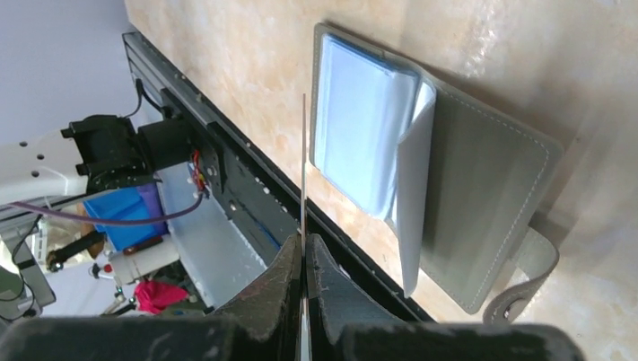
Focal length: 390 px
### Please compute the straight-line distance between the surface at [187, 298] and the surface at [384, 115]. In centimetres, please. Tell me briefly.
Straight line: 319.2 cm.

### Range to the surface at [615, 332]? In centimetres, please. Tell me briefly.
Roughly 15.4 cm from the viewpoint.

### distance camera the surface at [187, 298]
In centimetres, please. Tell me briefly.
304.8 cm, roughly.

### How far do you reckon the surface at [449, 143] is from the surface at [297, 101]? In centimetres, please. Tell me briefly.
Close to 14.1 cm.

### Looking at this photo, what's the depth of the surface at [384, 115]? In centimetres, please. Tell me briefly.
Its depth is about 20.7 cm.

